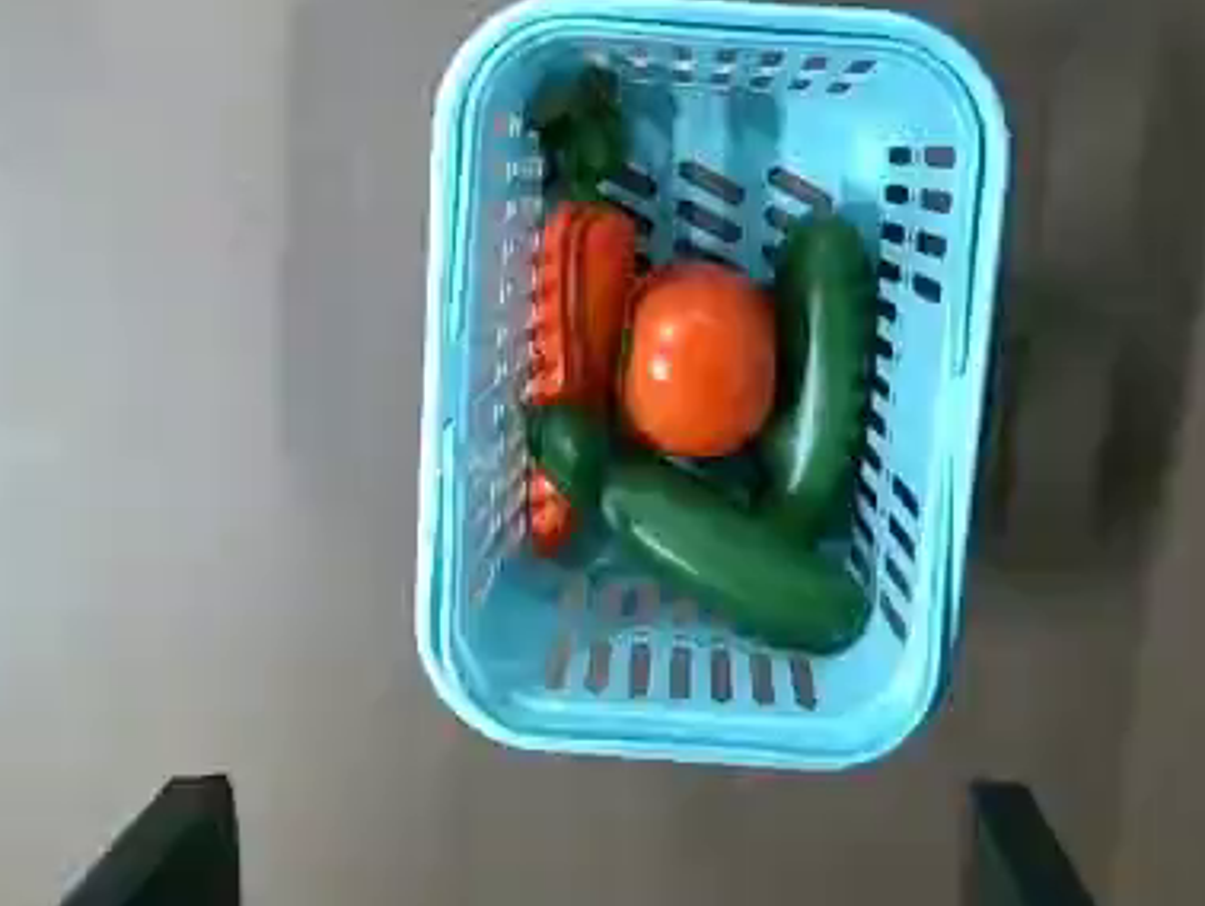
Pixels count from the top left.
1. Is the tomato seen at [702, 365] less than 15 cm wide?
yes
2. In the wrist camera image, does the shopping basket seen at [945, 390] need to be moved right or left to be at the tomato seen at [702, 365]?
left
